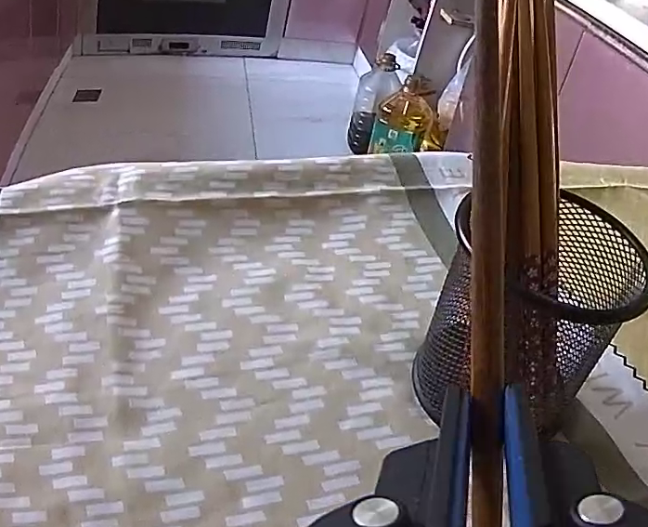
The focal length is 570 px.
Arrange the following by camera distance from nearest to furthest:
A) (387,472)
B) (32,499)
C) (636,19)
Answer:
(387,472), (32,499), (636,19)

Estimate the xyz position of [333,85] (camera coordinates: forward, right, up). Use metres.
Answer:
(2.296, 0.019, 0.730)

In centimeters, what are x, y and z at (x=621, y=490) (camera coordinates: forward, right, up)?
(23.1, 13.6, -11.1)

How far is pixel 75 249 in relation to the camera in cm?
30.4

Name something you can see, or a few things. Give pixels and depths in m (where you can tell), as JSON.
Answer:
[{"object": "dark chopstick", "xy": [486, 303], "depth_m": 0.113}, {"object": "mesh cup", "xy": [573, 303]}, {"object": "tablecloth", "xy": [109, 322], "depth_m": 0.272}]

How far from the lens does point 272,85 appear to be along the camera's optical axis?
87.10 inches

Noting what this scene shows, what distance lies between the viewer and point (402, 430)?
25.5cm

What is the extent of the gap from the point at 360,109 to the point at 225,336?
1635mm

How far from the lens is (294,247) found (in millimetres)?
342

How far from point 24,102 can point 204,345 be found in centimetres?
167.8

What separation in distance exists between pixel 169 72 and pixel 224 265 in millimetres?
2088

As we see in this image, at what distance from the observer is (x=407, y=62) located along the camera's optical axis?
1878 mm

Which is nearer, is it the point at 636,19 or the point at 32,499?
the point at 32,499

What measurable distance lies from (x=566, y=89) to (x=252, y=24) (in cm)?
163.1

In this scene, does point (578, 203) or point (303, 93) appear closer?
point (578, 203)

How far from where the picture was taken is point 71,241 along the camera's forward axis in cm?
30.6

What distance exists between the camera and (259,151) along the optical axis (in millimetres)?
1830

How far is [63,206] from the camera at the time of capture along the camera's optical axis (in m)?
0.317
